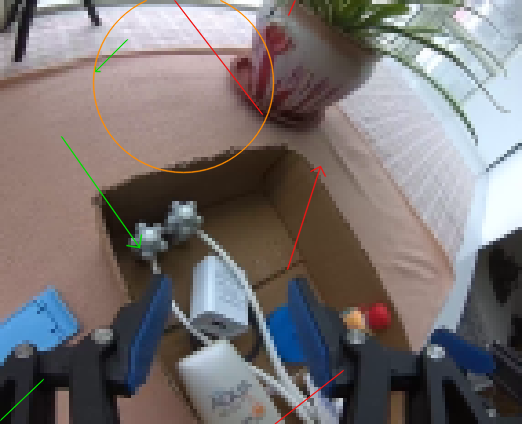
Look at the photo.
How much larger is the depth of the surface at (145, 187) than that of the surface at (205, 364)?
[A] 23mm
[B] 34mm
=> B
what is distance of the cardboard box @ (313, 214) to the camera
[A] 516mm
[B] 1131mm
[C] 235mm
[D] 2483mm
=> C
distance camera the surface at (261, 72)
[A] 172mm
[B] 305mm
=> B
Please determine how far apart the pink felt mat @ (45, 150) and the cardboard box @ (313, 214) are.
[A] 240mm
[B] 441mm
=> A
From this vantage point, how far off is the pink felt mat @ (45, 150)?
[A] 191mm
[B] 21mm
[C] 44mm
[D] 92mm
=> A
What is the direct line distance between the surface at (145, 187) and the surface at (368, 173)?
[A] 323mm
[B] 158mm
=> A
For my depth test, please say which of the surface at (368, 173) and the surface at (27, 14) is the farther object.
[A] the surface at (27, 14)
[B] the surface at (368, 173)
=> B
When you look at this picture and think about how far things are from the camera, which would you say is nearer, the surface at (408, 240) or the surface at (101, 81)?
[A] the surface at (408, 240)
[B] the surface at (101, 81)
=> B
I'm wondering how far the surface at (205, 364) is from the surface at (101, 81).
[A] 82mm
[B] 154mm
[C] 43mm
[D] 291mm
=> D
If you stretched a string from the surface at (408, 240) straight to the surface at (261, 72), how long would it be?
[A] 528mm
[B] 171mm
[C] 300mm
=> C
